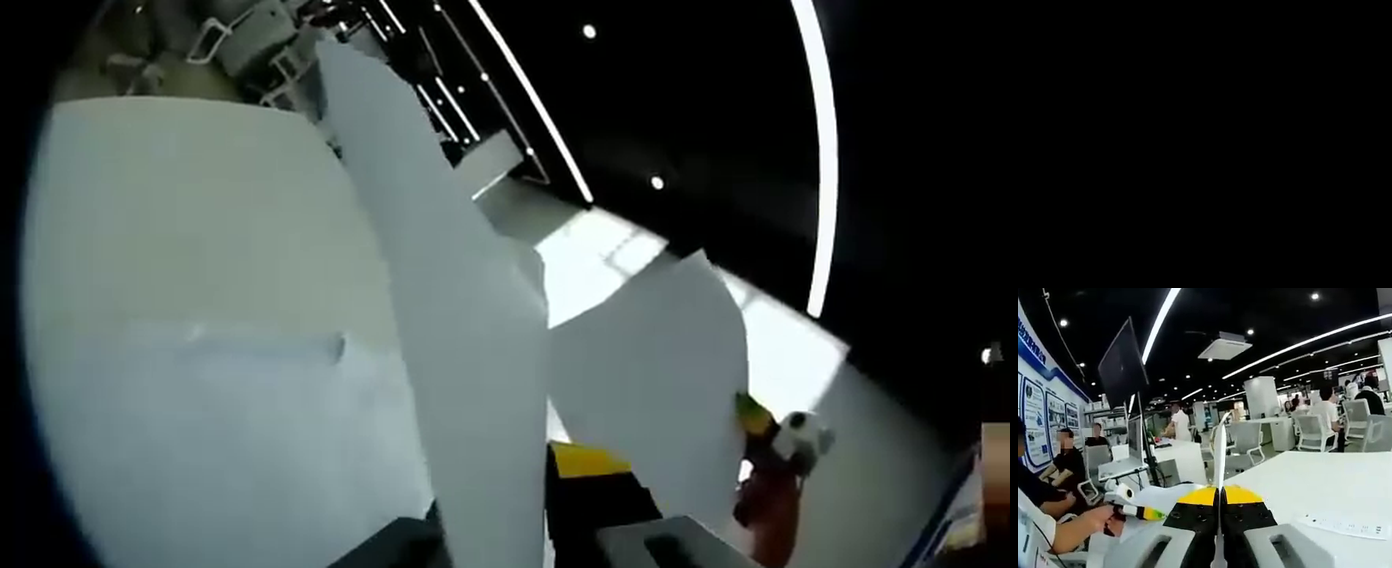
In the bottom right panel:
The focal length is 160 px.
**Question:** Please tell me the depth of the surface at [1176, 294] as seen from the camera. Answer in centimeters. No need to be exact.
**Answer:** Maybe 139 cm.

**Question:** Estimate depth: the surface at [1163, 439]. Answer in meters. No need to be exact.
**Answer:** 3.11 m from the camera.

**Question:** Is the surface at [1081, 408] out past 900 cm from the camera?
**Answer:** Nope.

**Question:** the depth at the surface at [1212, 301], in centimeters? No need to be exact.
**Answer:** 204 cm, roughly.

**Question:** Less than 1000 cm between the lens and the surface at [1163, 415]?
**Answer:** Yep.

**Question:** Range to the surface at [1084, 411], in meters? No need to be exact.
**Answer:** Roughly 3.93 m.

